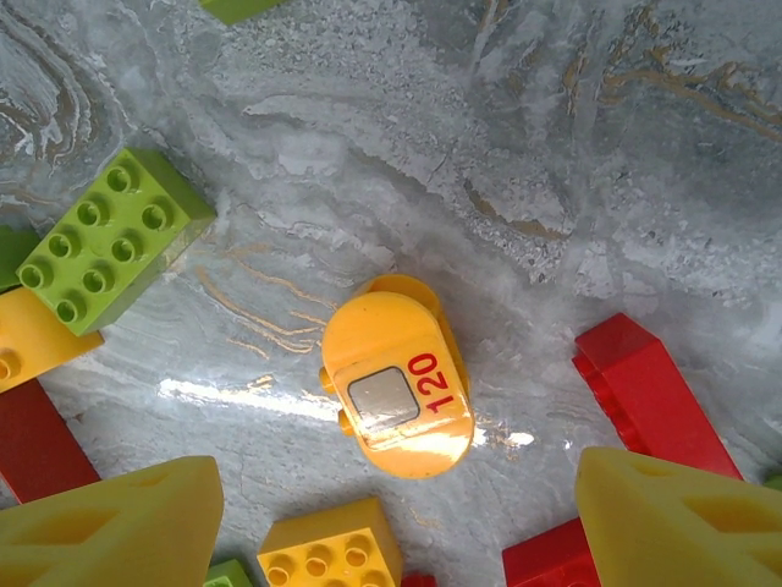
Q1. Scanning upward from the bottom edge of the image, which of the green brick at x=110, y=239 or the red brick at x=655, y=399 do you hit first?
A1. the red brick

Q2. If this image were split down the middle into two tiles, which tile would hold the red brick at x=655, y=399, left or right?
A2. right

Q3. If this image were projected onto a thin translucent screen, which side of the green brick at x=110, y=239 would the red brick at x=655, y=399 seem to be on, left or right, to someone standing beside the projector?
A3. right

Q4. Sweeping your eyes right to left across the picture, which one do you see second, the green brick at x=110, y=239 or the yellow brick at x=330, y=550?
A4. the green brick

